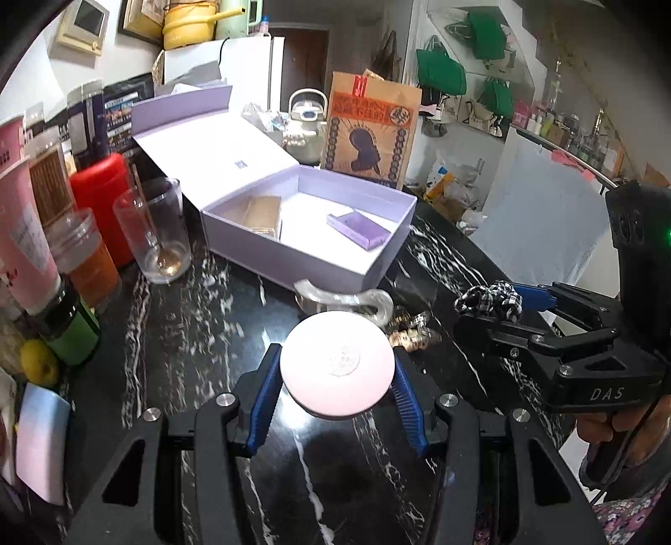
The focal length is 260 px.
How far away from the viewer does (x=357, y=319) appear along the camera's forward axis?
4.58 inches

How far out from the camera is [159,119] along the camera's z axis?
29.3cm

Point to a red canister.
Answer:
(99, 197)

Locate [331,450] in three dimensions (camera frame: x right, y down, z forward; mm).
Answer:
(-3, 125, 164)

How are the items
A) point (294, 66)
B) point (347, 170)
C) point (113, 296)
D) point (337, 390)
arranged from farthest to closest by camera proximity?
point (294, 66), point (347, 170), point (113, 296), point (337, 390)

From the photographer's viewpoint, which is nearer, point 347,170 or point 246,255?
point 246,255

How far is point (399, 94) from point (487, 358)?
0.400 meters

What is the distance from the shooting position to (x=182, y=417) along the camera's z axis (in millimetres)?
68

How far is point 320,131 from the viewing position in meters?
0.544

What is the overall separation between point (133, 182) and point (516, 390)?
52.7 cm

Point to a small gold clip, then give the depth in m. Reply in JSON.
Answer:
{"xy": [409, 333], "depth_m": 0.216}

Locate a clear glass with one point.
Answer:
[153, 231]

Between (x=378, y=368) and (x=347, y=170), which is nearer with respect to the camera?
(x=378, y=368)

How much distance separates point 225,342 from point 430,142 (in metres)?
2.337

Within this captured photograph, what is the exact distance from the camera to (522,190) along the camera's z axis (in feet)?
2.182

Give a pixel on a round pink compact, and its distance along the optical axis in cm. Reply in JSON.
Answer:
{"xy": [338, 370], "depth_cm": 10.1}

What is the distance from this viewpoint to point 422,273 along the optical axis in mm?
326

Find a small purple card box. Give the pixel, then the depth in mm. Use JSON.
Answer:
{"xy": [357, 229], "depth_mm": 351}

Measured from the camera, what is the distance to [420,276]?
0.320 metres

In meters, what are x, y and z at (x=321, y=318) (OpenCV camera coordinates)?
(-0.006, 0.016, 0.116)

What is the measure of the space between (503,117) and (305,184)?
2.616 meters

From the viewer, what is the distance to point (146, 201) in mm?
250
